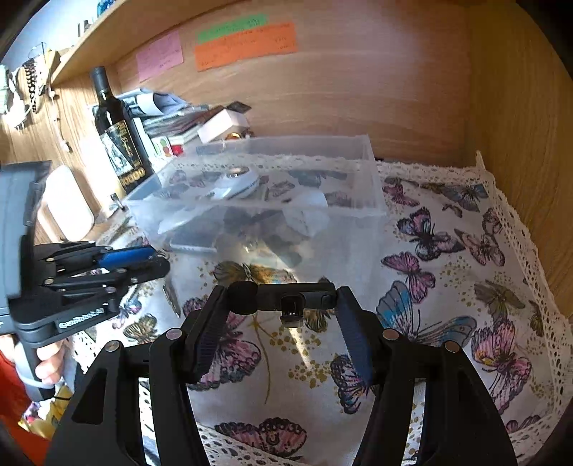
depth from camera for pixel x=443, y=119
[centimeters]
Its depth is about 26.8cm.
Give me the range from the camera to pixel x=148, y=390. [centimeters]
That's 11.8cm.
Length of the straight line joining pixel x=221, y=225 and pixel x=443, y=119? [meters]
The distance is about 0.399m.
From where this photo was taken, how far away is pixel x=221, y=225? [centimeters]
Its depth is about 17.8cm.
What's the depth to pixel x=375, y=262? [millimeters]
I'd estimate 187mm.
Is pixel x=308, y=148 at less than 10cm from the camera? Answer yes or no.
no
